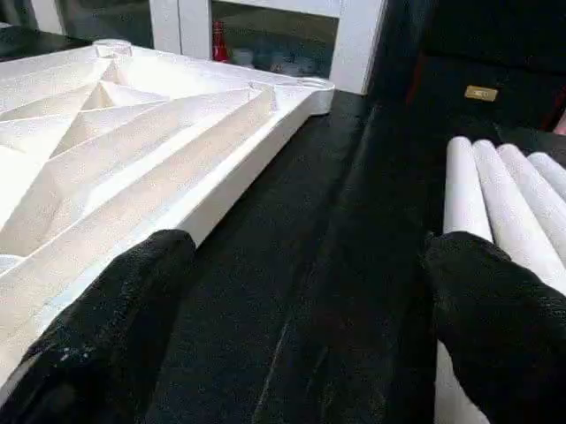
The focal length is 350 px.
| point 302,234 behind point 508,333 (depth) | 0.234 m |
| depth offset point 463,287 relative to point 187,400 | -0.105 m |
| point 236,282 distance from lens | 0.254 m |
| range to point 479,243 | 0.086 m |
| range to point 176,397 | 0.184 m |
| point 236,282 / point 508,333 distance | 0.202 m |
